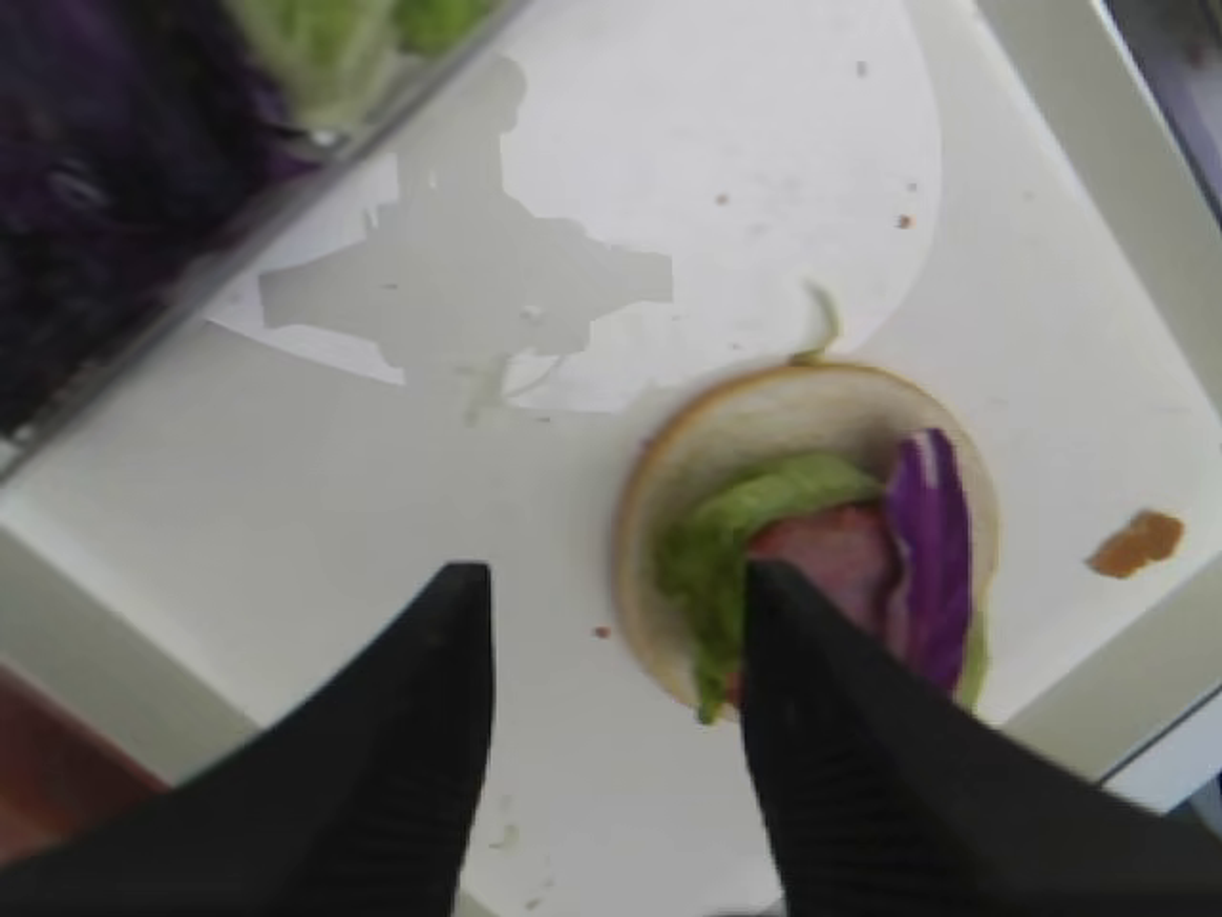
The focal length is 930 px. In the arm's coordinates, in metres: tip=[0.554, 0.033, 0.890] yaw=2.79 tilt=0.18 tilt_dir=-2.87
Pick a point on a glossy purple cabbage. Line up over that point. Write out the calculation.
Glossy purple cabbage: pixel (927, 505)
Going straight down, the gripper lands at: (553, 424)
Gap right in the image ≈ 0.075 m
Gap up in the image ≈ -0.012 m
Image right, in the arm's axes = (cos(yaw), sin(yaw)) = (cos(2.79), sin(2.79)) = (-0.939, 0.344)
Image up, in the arm's axes = (-sin(yaw), cos(yaw)) = (-0.344, -0.939)
Move = gap right × image right + gap up × image up = 0.075 × (-0.939, 0.344) + (-0.012) × (-0.344, -0.939) = (-0.066, 0.037) m
Target = tip + move = (0.554, 0.033) + (-0.066, 0.037) = (0.488, 0.070) m
Distance to move = √((-0.066)² + 0.037²) = 0.076 m
Lined up before moving (within 0.02 m)? 0.076 ≥ 0.02, so no
